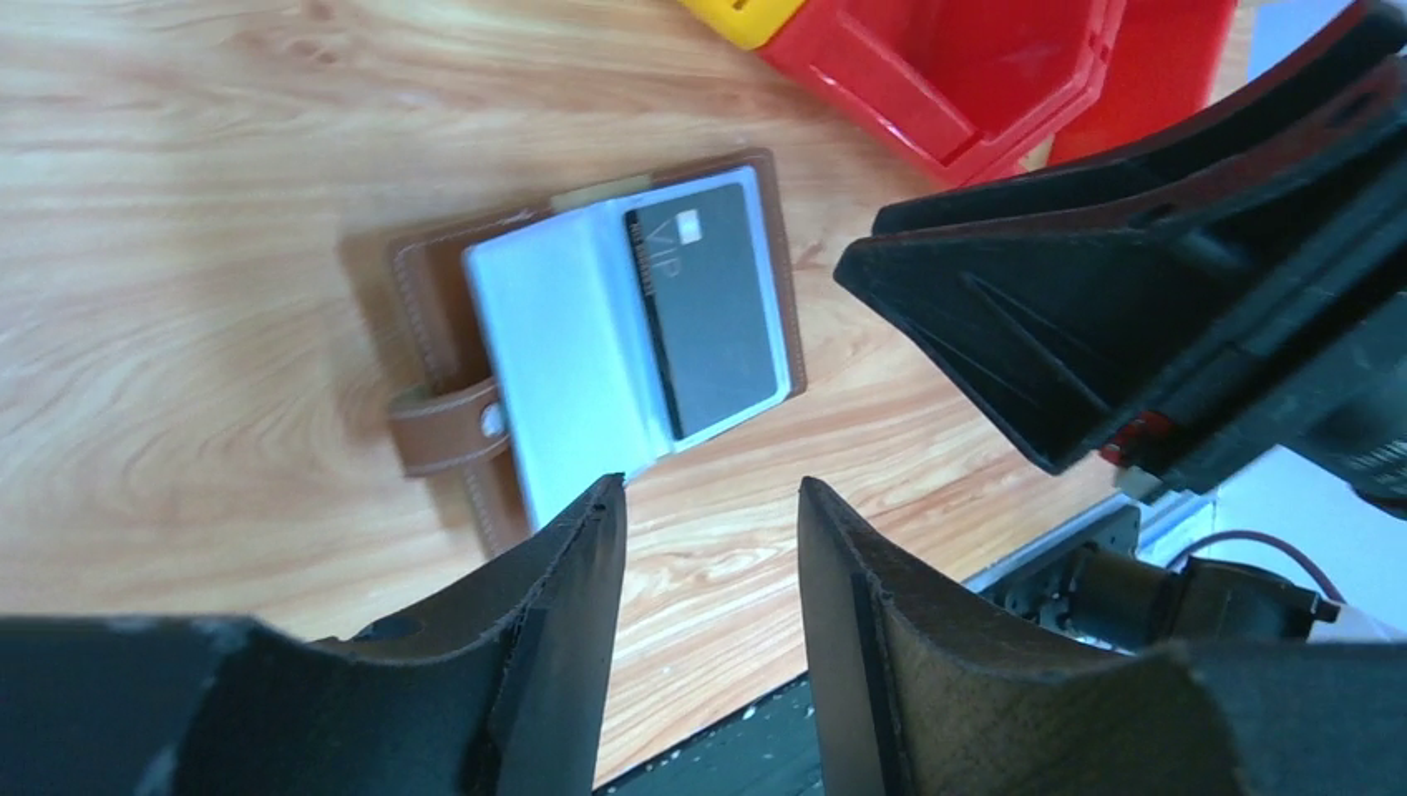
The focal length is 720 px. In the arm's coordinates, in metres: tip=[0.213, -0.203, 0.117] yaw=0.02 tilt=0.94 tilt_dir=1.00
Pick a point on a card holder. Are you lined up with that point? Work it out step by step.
Card holder: pixel (452, 430)
Where the gripper would land if it went straight down: (536, 423)
Offset right in the image: about -0.025 m
Offset up in the image: about 0.000 m
Image right, in the arm's axes = (cos(yaw), sin(yaw)) = (cos(0.02), sin(0.02)) = (1.000, 0.020)
Image up, in the arm's axes = (-sin(yaw), cos(yaw)) = (-0.020, 1.000)
Move = offset right * image right + offset up * image up = -0.025 * (1.000, 0.020) + 0.000 * (-0.020, 1.000) = (-0.025, -0.001) m
Goal = tip + move = (0.213, -0.203) + (-0.025, -0.001) = (0.188, -0.204) m
Distance to move = sqrt((-0.025)^2 + (-0.001)^2) = 0.025 m
Lined up (within 0.02 m)? 0.025 >= 0.02, so no
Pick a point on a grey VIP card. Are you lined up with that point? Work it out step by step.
Grey VIP card: pixel (691, 231)
Where the gripper would land if it went straight down: (536, 423)
Offset right in the image: about 0.065 m
Offset up in the image: about 0.062 m
Image right, in the arm's axes = (cos(yaw), sin(yaw)) = (cos(0.02), sin(0.02)) = (1.000, 0.020)
Image up, in the arm's axes = (-sin(yaw), cos(yaw)) = (-0.020, 1.000)
Move = offset right * image right + offset up * image up = 0.065 * (1.000, 0.020) + 0.062 * (-0.020, 1.000) = (0.064, 0.063) m
Goal = tip + move = (0.213, -0.203) + (0.064, 0.063) = (0.277, -0.140) m
Distance to move = sqrt(0.064^2 + 0.063^2) = 0.090 m
Lined up (within 0.02 m)? 0.090 >= 0.02, so no
